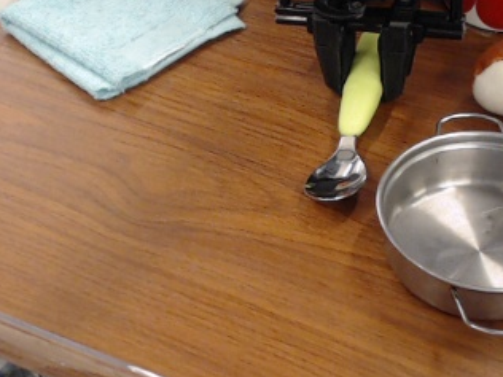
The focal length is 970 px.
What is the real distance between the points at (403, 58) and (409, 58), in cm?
0.3
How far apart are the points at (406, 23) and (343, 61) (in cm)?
4.7
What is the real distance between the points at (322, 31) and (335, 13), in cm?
1.1
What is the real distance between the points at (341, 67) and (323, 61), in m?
0.010
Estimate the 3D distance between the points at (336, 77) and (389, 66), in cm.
3.2
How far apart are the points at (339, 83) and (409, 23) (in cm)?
5.8
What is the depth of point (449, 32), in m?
0.493
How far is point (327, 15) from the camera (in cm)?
49.9
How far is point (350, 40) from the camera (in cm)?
53.3
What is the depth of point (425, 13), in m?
0.497
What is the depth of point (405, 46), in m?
0.496
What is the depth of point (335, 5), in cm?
50.4
